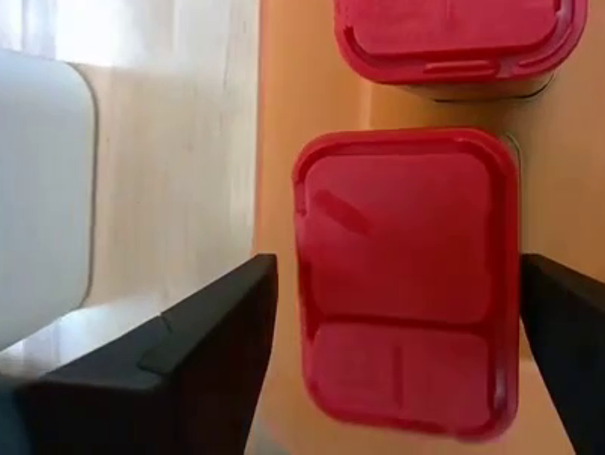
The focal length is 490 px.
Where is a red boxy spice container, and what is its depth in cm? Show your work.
Location: (405, 193)
Opposite edges: (300, 284), (518, 284)
Span in pixels = 518 - 300 = 218 px
Physical span ≈ 4.5 cm
Distance from the camera = focal length · physical span / span in pixels = 490 · 4.5 / 218 = 10.1 cm
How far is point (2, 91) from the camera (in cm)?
18.3
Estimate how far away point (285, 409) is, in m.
0.214
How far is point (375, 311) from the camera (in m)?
0.102
